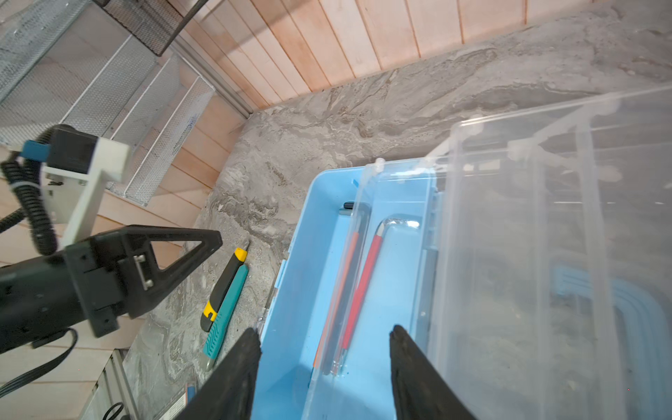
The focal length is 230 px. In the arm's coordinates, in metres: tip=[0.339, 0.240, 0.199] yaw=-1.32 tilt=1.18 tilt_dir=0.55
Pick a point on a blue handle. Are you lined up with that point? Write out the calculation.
Blue handle: at (218, 331)
Where the gripper would land, going straight down: (431, 362)
Gap right in the image ≈ -0.323 m
Gap up in the image ≈ 0.052 m
Image right, in the arm's axes = (cos(yaw), sin(yaw)) = (cos(-1.32), sin(-1.32)) = (0.248, -0.969)
Image up, in the arm's axes = (-sin(yaw), cos(yaw)) = (0.969, 0.248)
Move = gap right · image right + gap up · image up = -0.323 · (0.248, -0.969) + 0.052 · (0.969, 0.248) = (-0.030, 0.326) m
New position = tip + move = (0.339, 0.240) + (-0.030, 0.326) = (0.309, 0.566) m
Distance to move = √((-0.030)² + 0.326²) = 0.327 m
Lined up (within 0.02 m)? 0.327 ≥ 0.02, so no
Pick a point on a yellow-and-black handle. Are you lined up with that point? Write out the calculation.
Yellow-and-black handle: at (222, 285)
Where the gripper would land, going straight down: (431, 362)
Gap right in the image ≈ -0.331 m
Gap up in the image ≈ 0.125 m
Image right, in the arm's axes = (cos(yaw), sin(yaw)) = (cos(-1.32), sin(-1.32)) = (0.248, -0.969)
Image up, in the arm's axes = (-sin(yaw), cos(yaw)) = (0.969, 0.248)
Move = gap right · image right + gap up · image up = -0.331 · (0.248, -0.969) + 0.125 · (0.969, 0.248) = (0.039, 0.352) m
New position = tip + move = (0.339, 0.240) + (0.039, 0.352) = (0.378, 0.592) m
Distance to move = √(0.039² + 0.352²) = 0.354 m
Lined up (within 0.02 m)? 0.354 ≥ 0.02, so no
